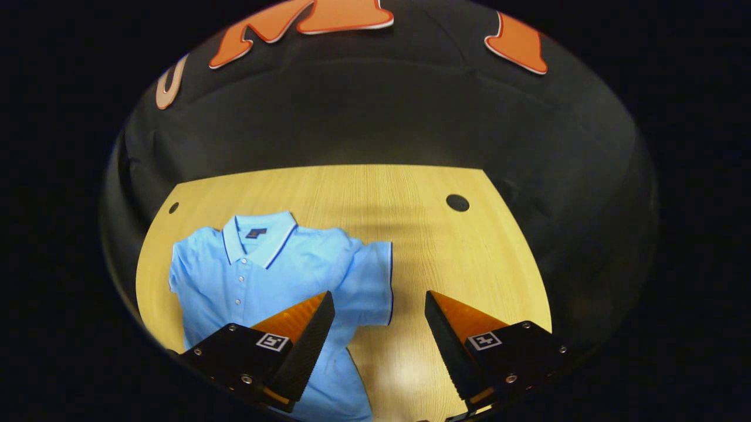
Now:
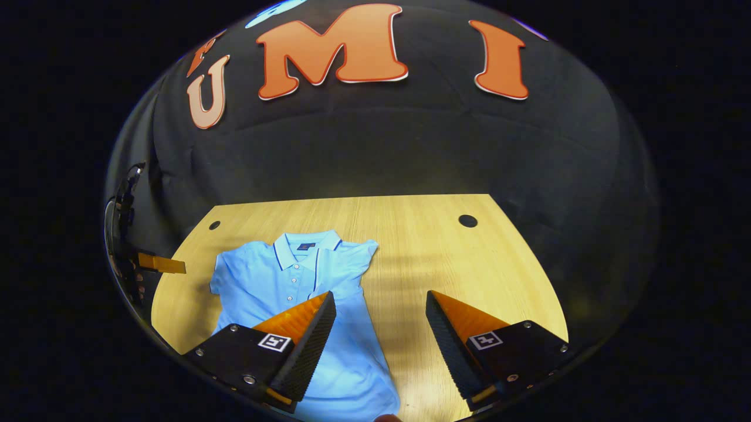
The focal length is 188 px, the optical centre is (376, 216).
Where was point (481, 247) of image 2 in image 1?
[471, 235]
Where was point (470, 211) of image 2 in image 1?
[461, 190]
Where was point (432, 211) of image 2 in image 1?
[414, 188]
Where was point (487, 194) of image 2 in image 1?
[481, 170]
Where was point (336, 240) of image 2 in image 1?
[290, 224]
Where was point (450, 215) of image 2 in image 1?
[436, 194]
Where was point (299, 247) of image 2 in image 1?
[248, 234]
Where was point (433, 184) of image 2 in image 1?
[417, 154]
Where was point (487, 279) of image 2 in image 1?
[476, 282]
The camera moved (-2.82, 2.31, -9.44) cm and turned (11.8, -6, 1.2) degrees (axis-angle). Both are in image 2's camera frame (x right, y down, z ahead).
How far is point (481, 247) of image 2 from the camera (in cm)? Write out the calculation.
In image 1: (471, 235)
Lens distortion: too large to triangulate
Estimated depth ≈ 36.1 cm
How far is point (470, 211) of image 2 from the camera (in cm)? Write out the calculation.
In image 1: (461, 190)
Lens distortion: too large to triangulate
Estimated depth ≈ 46.6 cm
